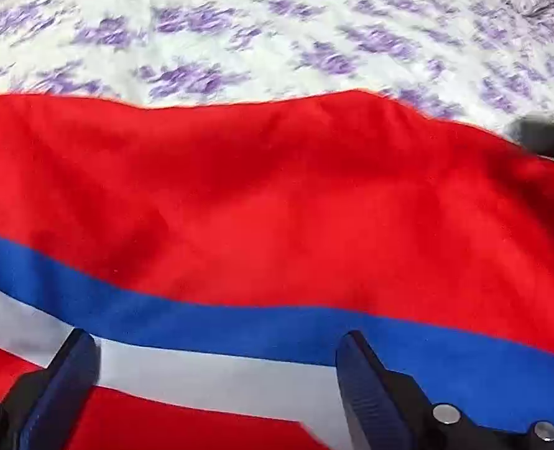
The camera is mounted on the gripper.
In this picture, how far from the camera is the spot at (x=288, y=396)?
Maybe 10.9 cm.
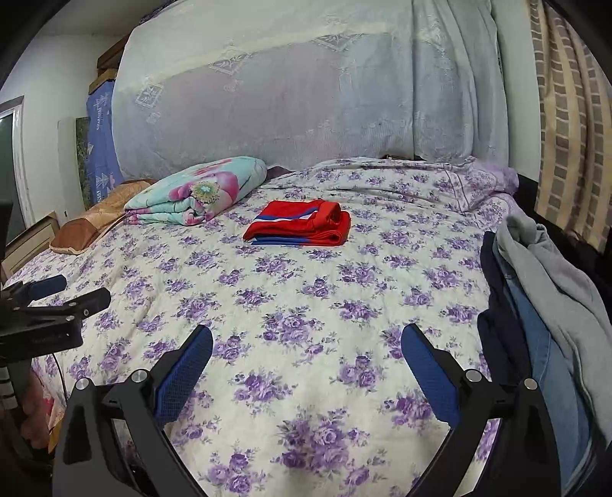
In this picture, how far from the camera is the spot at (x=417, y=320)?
Maybe 29.6 cm.
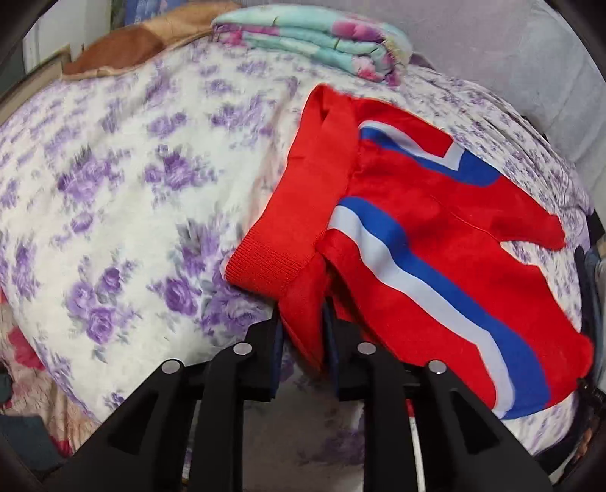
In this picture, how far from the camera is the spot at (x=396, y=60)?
Maybe 30.3 cm.
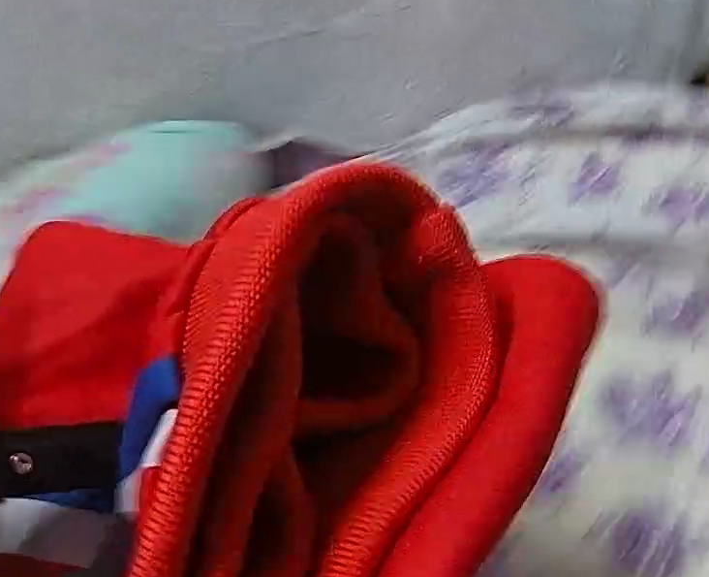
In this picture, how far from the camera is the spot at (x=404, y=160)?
Maybe 58.1 cm.
